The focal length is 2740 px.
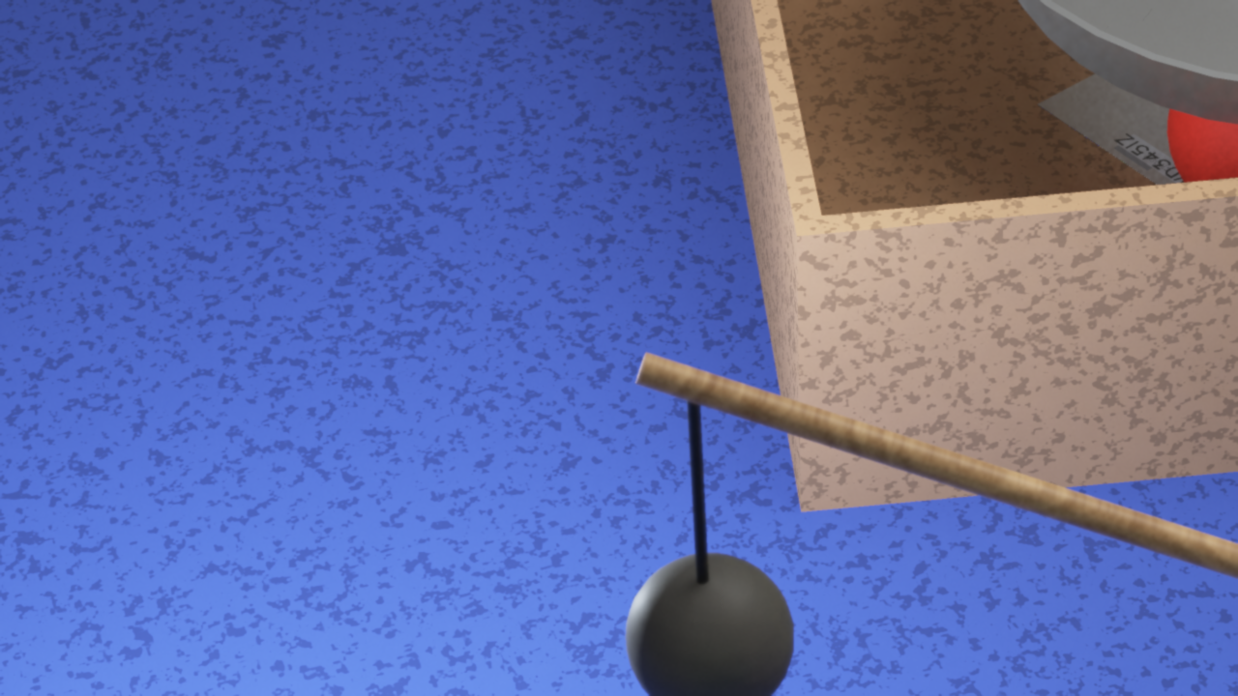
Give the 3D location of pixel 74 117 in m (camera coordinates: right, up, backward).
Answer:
(-0.219, 0.093, -1.103)

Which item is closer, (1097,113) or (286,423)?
(286,423)

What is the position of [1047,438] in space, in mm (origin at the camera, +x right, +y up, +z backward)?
(141, -30, -901)

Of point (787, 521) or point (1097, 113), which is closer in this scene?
point (787, 521)

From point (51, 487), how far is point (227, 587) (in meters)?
0.08

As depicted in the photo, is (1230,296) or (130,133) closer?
(1230,296)

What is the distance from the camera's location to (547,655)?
87.4cm

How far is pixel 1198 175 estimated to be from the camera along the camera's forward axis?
0.98 m

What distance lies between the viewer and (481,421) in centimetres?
95.7

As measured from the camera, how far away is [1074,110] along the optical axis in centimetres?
106.5

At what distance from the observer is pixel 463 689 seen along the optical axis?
0.87 meters

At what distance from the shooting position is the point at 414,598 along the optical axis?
896 millimetres

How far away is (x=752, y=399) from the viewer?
0.42 metres

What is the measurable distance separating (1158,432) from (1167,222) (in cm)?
9.0

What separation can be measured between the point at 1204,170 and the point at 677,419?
0.21 m

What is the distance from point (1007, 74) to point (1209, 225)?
25.1cm

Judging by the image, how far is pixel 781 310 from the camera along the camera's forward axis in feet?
3.03
